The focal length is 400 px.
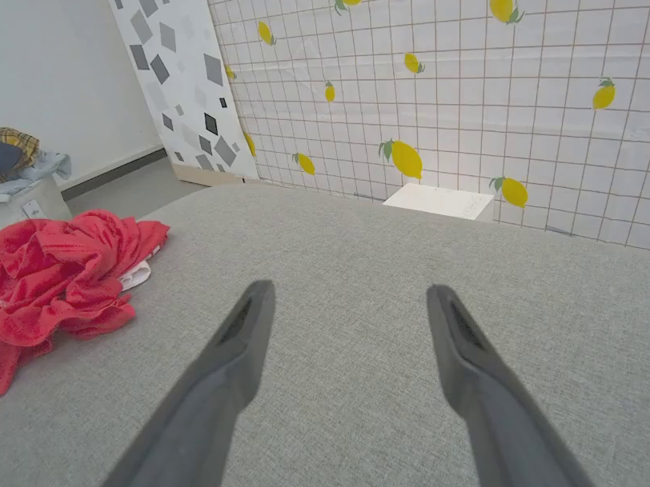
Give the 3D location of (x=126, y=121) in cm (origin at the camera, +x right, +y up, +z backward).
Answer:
(-95.5, 58.9, -193.4)

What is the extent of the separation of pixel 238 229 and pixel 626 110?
66.1cm

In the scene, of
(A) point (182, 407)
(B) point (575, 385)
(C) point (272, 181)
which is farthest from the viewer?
(C) point (272, 181)

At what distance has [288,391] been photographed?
0.230m

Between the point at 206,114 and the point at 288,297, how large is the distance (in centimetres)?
120.9

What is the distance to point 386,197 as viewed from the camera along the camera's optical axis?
105.4 centimetres

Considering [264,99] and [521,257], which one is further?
[264,99]

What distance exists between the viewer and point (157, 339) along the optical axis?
11.59 inches

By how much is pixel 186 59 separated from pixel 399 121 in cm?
76.9

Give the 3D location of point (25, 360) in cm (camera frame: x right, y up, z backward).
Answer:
(-23.4, -9.1, -30.6)

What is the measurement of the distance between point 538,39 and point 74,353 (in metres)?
0.800

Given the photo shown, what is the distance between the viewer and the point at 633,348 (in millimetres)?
213

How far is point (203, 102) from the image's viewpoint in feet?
4.389

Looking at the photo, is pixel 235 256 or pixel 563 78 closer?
pixel 235 256

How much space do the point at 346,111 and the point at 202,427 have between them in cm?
100.5

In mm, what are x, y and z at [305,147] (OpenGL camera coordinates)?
(-55, 277, -1154)

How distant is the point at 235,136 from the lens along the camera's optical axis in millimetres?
1319

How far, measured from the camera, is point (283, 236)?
0.403 meters

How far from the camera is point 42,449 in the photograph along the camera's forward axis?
0.233 meters

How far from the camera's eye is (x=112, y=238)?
368 millimetres

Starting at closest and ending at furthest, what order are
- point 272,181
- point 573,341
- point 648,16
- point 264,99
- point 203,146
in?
point 573,341
point 648,16
point 264,99
point 272,181
point 203,146

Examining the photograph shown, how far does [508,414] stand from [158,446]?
0.197ft
